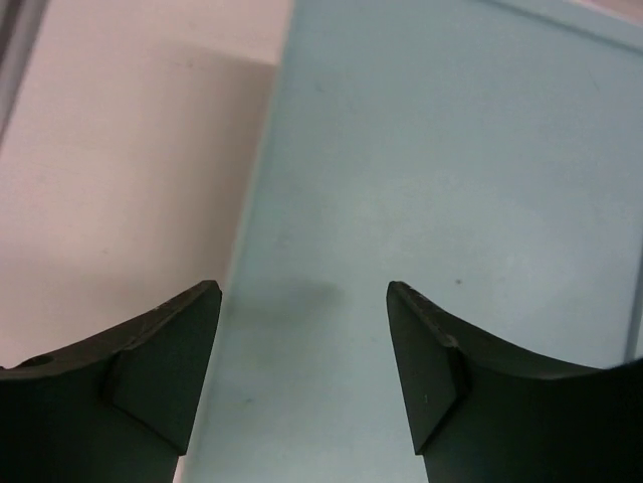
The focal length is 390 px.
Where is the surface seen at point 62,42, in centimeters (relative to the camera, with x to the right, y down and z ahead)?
(-22.6, -17.6, 33.5)

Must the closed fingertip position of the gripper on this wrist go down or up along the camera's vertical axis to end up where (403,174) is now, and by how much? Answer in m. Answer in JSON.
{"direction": "up", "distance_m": 0.054}

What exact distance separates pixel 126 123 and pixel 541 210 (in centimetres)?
33.0

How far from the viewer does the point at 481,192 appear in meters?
0.211

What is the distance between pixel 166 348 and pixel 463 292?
15.8 centimetres

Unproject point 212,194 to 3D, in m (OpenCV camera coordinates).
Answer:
(-0.099, -0.046, 0.348)

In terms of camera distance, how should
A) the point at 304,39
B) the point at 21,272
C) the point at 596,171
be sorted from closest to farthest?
the point at 304,39 → the point at 596,171 → the point at 21,272

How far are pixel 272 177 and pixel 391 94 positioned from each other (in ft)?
0.251

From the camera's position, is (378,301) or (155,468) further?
(378,301)

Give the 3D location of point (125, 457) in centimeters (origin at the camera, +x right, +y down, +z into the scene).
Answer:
(-4.0, 4.2, 7.8)

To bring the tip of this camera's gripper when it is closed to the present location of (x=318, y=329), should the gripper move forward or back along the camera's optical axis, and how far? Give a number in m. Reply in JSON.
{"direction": "forward", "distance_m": 0.046}

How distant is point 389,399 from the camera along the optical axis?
199 millimetres

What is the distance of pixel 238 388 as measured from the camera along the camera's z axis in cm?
18.8

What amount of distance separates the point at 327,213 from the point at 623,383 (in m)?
0.163

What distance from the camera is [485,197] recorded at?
21.1 centimetres

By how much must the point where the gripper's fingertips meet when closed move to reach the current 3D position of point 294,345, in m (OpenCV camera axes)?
(-0.009, 0.032, 0.044)

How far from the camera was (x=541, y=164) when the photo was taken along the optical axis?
0.712ft

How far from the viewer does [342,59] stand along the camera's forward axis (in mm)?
201

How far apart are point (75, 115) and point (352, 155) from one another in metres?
0.273

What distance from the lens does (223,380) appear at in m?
0.186

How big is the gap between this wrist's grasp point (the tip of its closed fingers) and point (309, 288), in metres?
0.046

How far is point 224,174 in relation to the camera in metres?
0.350

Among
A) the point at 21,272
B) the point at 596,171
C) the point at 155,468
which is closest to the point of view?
the point at 155,468

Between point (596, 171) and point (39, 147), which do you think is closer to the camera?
point (596, 171)

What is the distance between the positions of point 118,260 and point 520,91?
12.76 inches

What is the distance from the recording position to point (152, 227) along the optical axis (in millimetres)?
339
